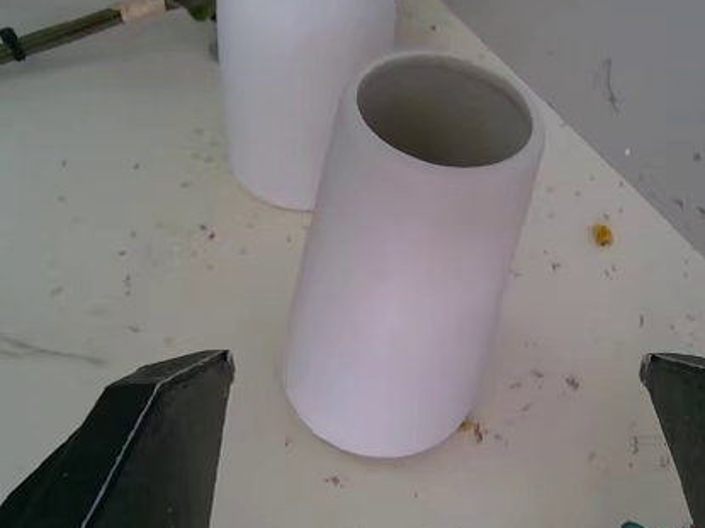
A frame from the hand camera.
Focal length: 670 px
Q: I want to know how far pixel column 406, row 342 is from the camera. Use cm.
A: 21.2
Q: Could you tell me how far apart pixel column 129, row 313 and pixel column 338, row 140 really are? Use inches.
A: 6.1
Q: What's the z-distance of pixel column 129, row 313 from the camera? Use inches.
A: 11.8
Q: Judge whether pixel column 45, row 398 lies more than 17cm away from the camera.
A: yes
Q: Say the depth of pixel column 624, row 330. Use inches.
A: 13.1
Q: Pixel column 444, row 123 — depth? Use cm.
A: 21.2
